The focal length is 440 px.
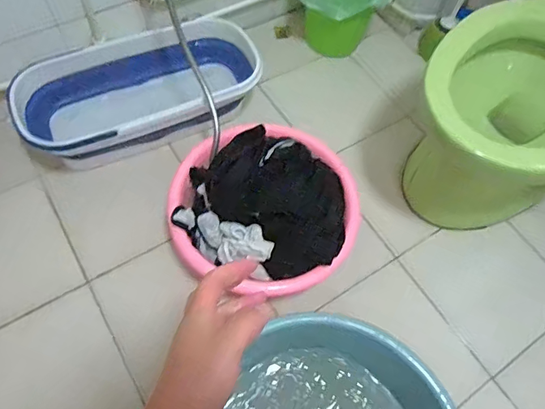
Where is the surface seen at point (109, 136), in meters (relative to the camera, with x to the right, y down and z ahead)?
(-0.342, -0.143, 0.920)

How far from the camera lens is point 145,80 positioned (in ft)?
3.709

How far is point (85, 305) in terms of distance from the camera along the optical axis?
0.917 meters

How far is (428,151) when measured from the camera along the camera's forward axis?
101.5cm

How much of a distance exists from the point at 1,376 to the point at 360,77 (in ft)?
3.743

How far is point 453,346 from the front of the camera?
3.080 feet

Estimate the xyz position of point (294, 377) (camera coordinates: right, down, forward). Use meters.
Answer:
(0.040, 0.321, 0.827)

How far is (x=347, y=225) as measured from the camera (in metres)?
0.863

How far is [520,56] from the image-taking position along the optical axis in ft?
2.886

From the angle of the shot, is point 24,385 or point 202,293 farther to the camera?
point 24,385

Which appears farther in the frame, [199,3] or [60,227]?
[199,3]

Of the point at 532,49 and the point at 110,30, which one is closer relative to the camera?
the point at 532,49

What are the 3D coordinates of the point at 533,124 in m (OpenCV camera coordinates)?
(0.567, -0.174, 0.943)

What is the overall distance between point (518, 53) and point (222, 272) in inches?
32.40

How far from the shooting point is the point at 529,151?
0.796 meters

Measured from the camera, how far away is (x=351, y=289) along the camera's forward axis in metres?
0.977

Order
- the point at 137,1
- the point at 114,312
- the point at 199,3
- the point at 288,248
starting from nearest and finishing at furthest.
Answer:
the point at 288,248 → the point at 114,312 → the point at 137,1 → the point at 199,3

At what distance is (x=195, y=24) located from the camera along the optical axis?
117.3 cm

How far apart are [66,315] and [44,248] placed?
6.00 inches

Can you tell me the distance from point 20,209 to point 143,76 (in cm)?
43.6

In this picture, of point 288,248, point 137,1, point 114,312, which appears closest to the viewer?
point 288,248

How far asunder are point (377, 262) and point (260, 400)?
0.390m

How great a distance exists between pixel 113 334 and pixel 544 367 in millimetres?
890
